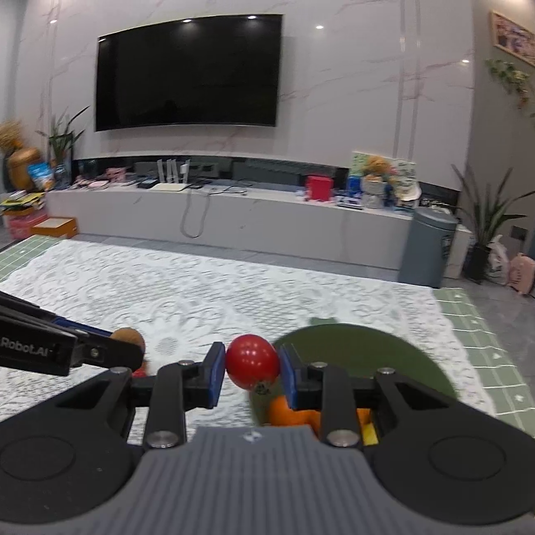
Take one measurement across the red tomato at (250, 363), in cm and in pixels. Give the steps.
Physical size ≈ 2.5 cm
Opposite edges: (237, 385), (266, 340)
Apparent size = √((266 − 237)² + (385 − 340)²) = 54 px
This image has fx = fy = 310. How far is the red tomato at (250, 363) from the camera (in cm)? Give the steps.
Distance = focal length × physical size / apparent size = 310 × 2.5 / 54 = 14.4 cm
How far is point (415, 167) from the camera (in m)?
1.575
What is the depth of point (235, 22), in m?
1.310
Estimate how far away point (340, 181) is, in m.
1.765
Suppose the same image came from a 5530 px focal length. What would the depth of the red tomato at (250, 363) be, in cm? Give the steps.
Distance = focal length × physical size / apparent size = 5530 × 2.5 / 54 = 256.0 cm
